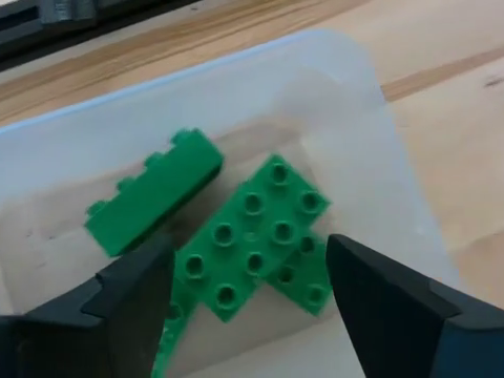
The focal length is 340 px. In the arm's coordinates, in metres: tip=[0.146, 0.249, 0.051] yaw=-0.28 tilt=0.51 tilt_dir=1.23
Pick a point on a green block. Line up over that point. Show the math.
Green block: pixel (180, 171)
Spot straight below the gripper: (250, 250)
Error right in the image ~ -0.029 m
Error up in the image ~ 0.033 m
Image right, in the arm's axes = (cos(yaw), sin(yaw)) = (cos(-0.28), sin(-0.28)) = (0.961, -0.276)
Image up, in the arm's axes = (-sin(yaw), cos(yaw)) = (0.276, 0.961)
Move = error right * image right + error up * image up = -0.029 * (0.961, -0.276) + 0.033 * (0.276, 0.961) = (-0.019, 0.040) m
New position = tip + move = (0.146, 0.249) + (-0.019, 0.040) = (0.127, 0.289) m
Length of the move = sqrt((-0.019)**2 + 0.040**2) = 0.044 m
Lined up before moving (within 0.02 m)? 0.044 >= 0.02, so no
